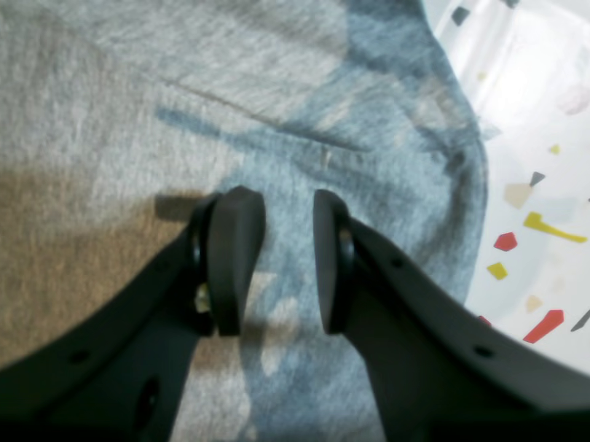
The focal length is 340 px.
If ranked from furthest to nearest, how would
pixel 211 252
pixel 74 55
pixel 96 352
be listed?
1. pixel 74 55
2. pixel 211 252
3. pixel 96 352

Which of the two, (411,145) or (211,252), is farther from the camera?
(411,145)

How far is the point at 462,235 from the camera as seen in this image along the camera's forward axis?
14.8 centimetres

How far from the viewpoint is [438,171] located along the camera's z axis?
0.142 metres

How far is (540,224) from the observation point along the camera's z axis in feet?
0.494

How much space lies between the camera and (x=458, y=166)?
0.142 meters

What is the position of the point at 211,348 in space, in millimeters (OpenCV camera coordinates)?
(-42, 63, 165)

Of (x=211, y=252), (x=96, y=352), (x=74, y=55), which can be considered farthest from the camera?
(x=74, y=55)

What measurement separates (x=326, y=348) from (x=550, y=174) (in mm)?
123

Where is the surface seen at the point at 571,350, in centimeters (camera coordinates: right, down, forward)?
(13.4, 6.3, 16.9)

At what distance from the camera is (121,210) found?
14.7cm

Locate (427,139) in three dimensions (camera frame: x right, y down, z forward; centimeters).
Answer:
(5.3, -3.3, 13.9)

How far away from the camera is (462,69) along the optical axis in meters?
0.131

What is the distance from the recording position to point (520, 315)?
0.162m

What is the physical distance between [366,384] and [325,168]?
111 mm

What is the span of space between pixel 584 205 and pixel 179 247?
0.547 feet

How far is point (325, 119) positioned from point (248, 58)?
39 mm

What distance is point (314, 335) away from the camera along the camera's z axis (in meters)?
0.162

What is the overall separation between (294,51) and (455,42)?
0.199 feet

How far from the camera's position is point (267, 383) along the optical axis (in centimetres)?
16.9

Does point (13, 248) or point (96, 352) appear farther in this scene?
point (13, 248)

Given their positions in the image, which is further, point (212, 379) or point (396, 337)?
point (212, 379)

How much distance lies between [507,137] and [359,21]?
0.075 meters
